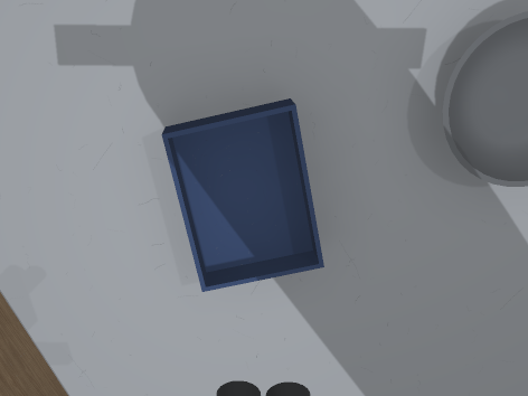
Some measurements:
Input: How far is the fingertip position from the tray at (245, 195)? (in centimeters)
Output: 20.5 centimeters
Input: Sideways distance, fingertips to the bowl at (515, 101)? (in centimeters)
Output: 14.3 centimeters right
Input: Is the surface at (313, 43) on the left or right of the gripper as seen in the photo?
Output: right
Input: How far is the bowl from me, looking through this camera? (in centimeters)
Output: 31.0 centimeters
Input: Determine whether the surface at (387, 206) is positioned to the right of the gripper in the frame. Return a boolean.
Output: true
